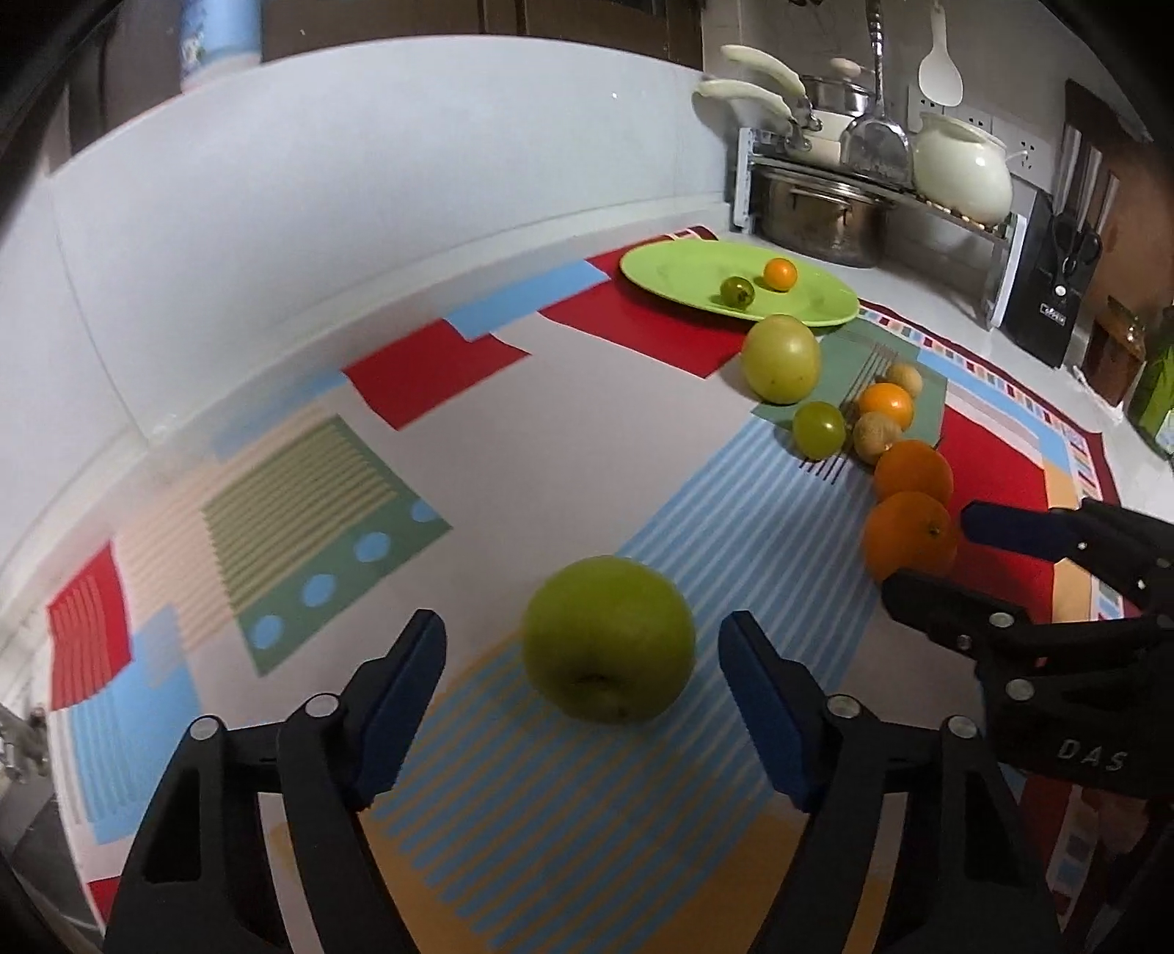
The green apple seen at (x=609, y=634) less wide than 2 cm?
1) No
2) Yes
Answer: 1
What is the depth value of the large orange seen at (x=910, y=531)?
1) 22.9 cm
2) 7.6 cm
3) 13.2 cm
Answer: 3
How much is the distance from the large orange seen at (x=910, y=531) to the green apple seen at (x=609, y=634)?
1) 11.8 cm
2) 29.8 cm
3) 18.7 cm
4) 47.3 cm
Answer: 1
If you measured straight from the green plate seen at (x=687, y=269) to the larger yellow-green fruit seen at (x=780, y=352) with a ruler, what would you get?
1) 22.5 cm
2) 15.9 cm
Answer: 1
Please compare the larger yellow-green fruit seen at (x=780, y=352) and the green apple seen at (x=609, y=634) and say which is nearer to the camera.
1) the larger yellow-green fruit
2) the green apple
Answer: 2
